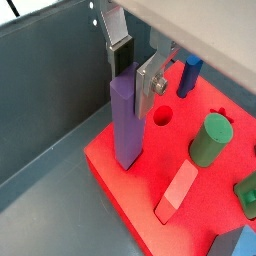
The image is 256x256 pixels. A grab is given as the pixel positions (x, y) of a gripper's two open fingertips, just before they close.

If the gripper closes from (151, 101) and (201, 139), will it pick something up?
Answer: No

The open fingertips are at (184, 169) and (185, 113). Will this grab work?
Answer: No

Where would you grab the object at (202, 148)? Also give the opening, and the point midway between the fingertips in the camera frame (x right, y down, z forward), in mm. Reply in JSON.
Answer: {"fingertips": [[189, 128], [226, 163]], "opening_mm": 54, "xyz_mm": [108, 17, 205]}

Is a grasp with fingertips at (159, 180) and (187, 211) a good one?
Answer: Yes

